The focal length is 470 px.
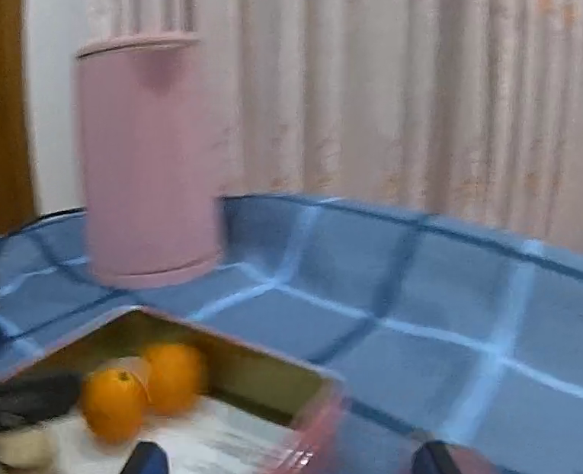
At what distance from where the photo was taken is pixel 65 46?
3.049 feet

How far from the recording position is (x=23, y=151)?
0.97 m

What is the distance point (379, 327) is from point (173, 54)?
277 mm

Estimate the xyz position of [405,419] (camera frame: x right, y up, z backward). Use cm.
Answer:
(6.5, -10.1, -24.2)

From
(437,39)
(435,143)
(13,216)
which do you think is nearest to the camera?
(13,216)

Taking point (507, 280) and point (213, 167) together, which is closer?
point (507, 280)

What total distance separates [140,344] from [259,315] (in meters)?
0.11

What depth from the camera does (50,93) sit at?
954mm

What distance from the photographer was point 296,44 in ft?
3.45

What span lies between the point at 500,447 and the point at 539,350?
0.11 m

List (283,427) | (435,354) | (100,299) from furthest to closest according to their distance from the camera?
(100,299) > (435,354) > (283,427)

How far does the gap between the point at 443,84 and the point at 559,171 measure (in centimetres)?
70.8

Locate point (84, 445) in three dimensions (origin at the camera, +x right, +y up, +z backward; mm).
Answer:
(-111, -106, -212)

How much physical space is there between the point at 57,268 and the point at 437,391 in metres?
0.39

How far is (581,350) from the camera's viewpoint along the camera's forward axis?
28.6cm

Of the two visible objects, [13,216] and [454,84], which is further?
[454,84]

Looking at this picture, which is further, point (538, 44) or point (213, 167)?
point (538, 44)

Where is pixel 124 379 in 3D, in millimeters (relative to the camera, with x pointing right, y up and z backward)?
(-86, -70, -219)

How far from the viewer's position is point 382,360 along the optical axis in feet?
0.99

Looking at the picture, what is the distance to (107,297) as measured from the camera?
15.27 inches

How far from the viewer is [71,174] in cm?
102.5

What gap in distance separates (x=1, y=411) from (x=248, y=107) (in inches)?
41.52

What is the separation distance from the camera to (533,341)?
0.995 ft
